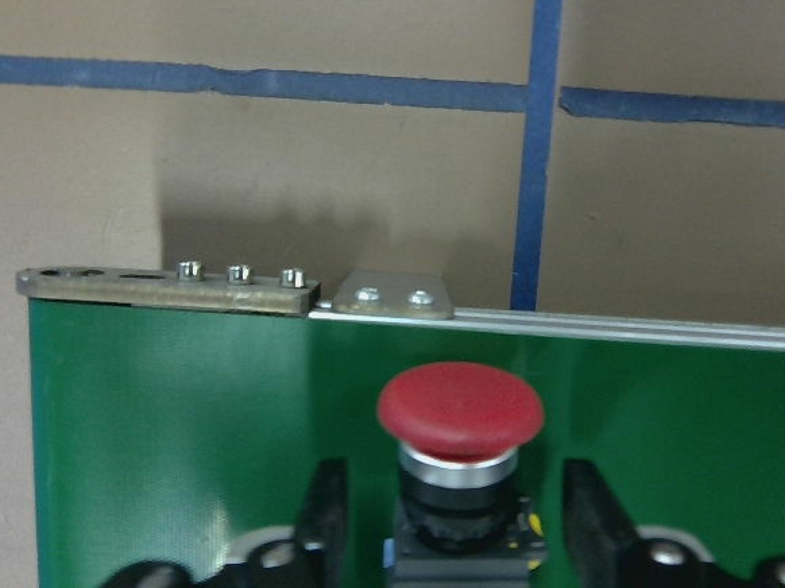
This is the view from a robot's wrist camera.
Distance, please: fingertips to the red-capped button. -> 25 millimetres
